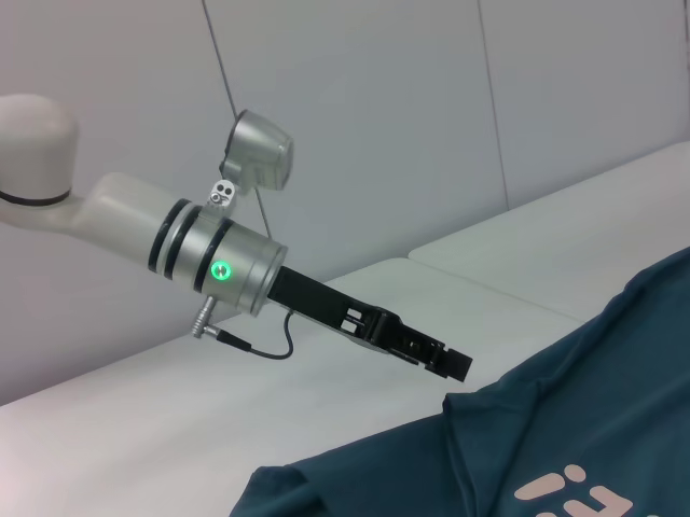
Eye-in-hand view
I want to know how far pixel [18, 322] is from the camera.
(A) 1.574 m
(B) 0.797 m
(B) 0.797 m
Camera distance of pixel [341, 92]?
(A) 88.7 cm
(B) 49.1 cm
(A) 88.7 cm
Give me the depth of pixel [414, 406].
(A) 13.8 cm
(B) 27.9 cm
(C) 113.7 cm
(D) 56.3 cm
(D) 56.3 cm
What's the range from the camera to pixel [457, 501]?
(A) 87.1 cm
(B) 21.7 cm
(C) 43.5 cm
(C) 43.5 cm
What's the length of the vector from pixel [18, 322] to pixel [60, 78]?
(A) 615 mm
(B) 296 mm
(B) 296 mm
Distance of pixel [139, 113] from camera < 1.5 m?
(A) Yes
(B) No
(A) Yes
